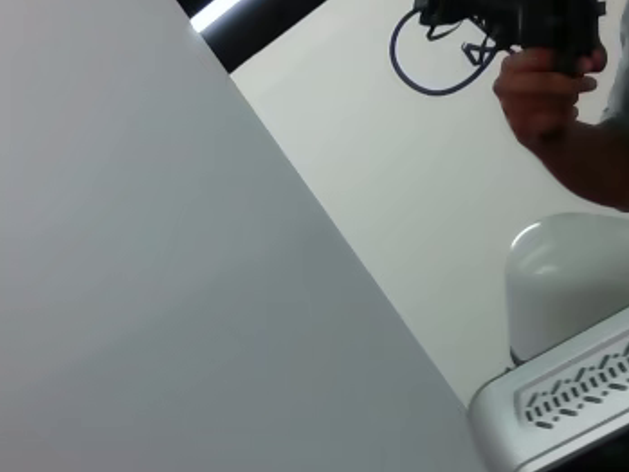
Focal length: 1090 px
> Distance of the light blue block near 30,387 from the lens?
I can't spot any light blue block.
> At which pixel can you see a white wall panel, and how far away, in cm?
128,382, 87.1 centimetres
